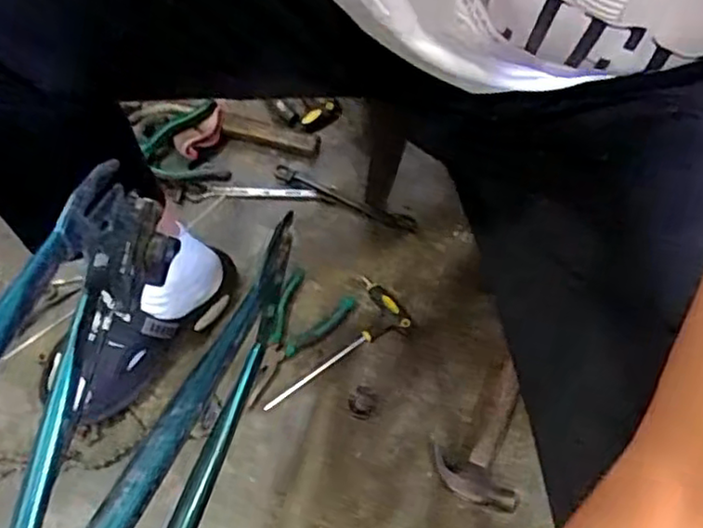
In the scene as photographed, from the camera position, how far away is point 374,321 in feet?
2.75

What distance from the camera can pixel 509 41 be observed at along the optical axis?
30.3cm

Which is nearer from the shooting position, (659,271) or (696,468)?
(696,468)

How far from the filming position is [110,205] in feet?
1.48

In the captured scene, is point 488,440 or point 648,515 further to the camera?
point 488,440

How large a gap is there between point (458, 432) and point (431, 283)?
0.20 m

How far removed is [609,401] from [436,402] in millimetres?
341

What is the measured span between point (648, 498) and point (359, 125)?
795 millimetres

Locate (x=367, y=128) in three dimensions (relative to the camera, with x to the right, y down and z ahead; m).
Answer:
(0.024, -0.188, 0.989)

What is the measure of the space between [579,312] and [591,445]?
99mm

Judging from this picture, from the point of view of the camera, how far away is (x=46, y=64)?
19.33 inches

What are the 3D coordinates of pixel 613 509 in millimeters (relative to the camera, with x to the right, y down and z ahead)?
(114, 107, 277)

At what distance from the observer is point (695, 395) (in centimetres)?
25.3

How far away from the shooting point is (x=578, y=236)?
50.9cm

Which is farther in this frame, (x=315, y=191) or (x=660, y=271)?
(x=315, y=191)

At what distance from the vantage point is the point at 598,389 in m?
0.48

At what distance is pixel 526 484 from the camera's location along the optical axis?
0.73 m

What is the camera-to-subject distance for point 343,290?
0.86 metres

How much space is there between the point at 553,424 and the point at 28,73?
1.499ft

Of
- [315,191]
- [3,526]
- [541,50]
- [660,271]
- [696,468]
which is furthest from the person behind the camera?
[315,191]

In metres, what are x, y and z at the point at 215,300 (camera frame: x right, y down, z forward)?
(-0.167, 0.050, 0.824)

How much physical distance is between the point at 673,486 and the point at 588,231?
10.83 inches

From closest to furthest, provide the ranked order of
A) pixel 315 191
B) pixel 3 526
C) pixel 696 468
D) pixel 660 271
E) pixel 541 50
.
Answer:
pixel 696 468, pixel 541 50, pixel 660 271, pixel 3 526, pixel 315 191
